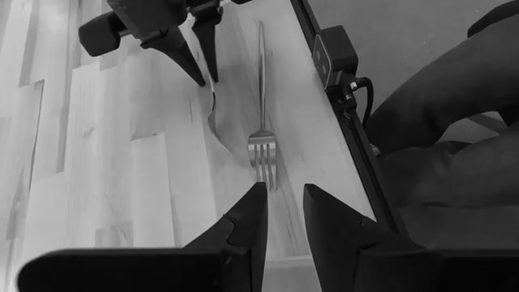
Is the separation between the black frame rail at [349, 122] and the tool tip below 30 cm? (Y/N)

Y

